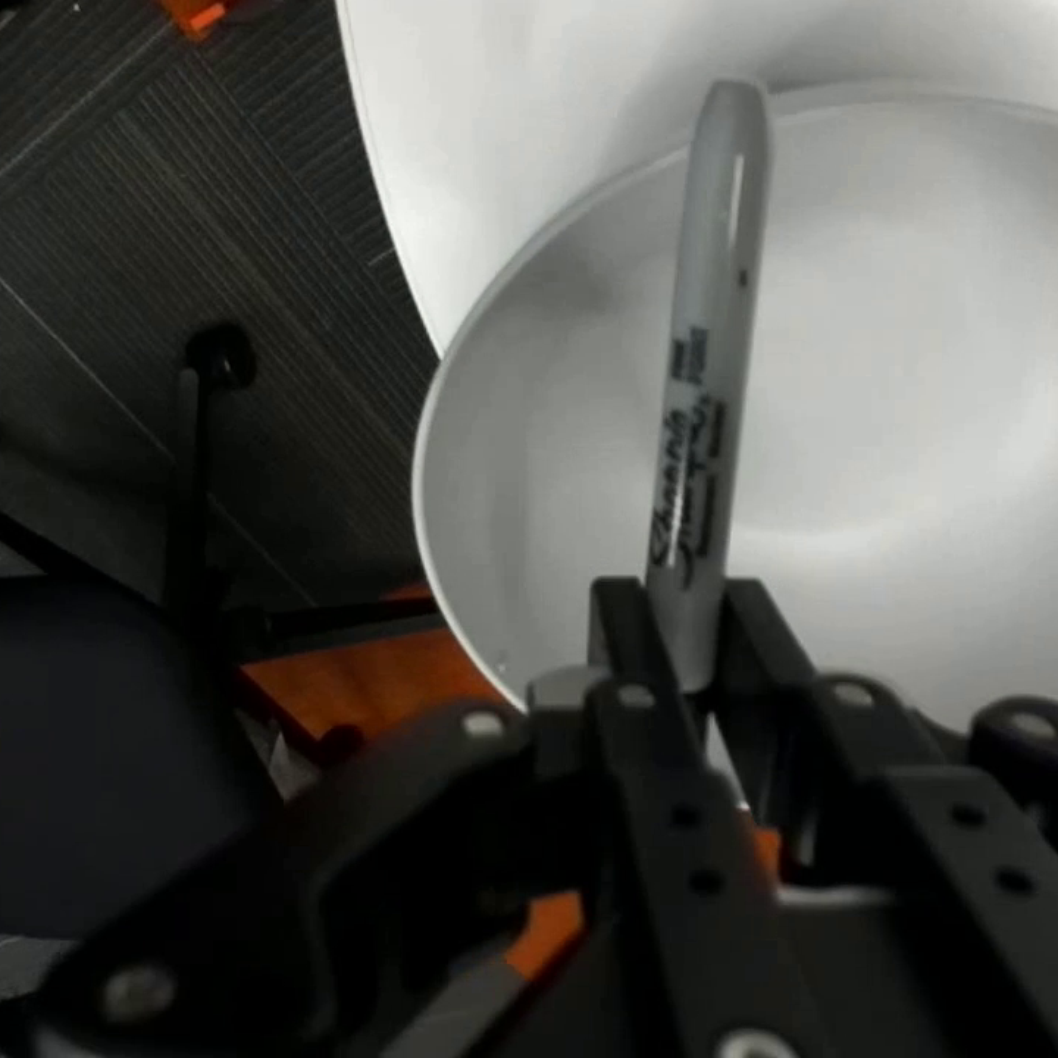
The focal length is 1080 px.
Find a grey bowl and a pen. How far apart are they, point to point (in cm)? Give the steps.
Grey bowl: pixel (999, 441), depth ≈ 25.7 cm
Pen: pixel (706, 366), depth ≈ 16.4 cm
Offset in the image plane ≈ 8.9 cm
Depth offset = 25.7 - 16.4 = 9.3 cm
Straight-line distance = √(offset in the image plane² + depth offset²) = √(8.9² + 9.3²) = 12.9 cm
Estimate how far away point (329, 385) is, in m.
1.141
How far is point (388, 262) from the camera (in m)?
1.048
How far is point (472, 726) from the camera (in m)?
0.119
